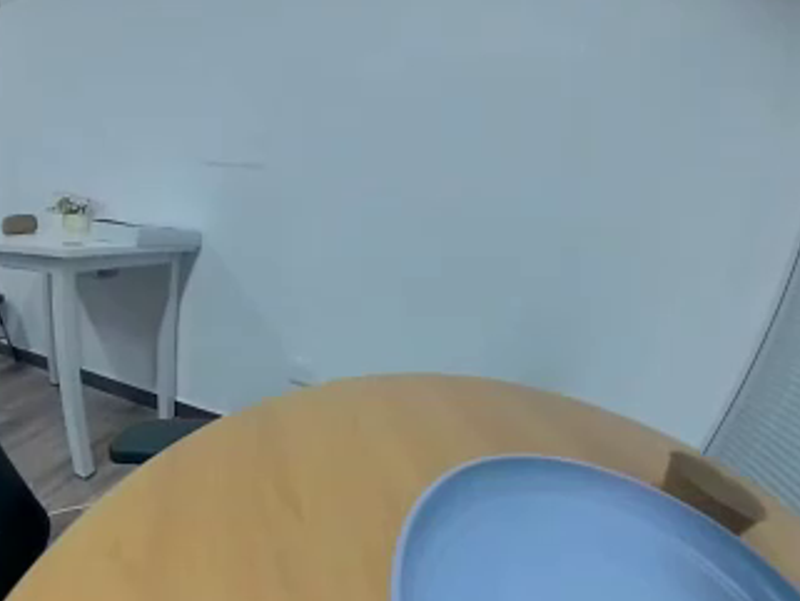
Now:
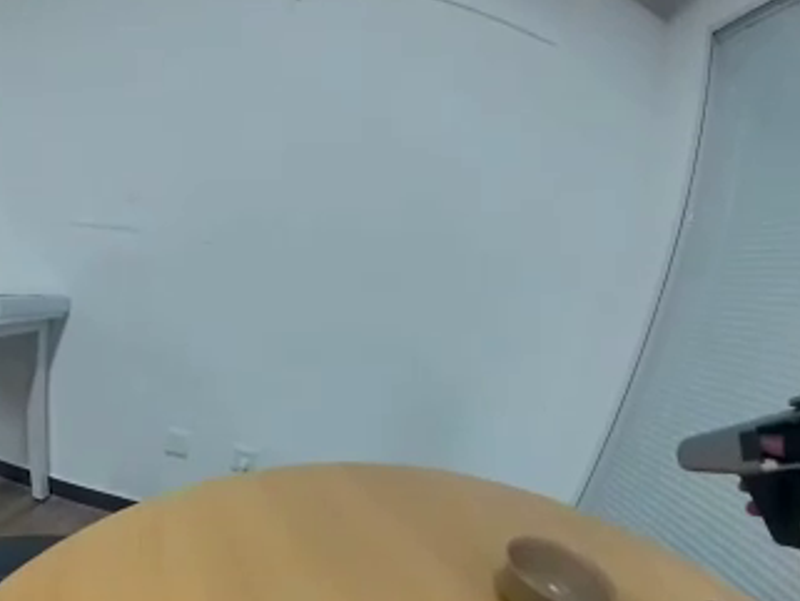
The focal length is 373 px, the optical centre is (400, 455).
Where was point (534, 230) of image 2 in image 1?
[668, 173]
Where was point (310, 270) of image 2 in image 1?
[438, 205]
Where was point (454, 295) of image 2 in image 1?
[584, 235]
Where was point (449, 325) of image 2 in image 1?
[578, 266]
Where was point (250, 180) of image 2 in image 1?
[377, 117]
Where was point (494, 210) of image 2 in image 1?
[626, 150]
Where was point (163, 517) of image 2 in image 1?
[346, 395]
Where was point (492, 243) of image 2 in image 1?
[624, 183]
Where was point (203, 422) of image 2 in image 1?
[327, 352]
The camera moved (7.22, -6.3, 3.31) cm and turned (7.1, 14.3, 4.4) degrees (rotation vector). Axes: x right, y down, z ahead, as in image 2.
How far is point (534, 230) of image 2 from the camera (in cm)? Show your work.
In image 1: (668, 173)
Lens distortion: too large to triangulate
Estimated depth ≈ 109.1 cm
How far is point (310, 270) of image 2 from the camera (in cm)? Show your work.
In image 1: (438, 205)
Lens distortion: too large to triangulate
Estimated depth ≈ 106.4 cm
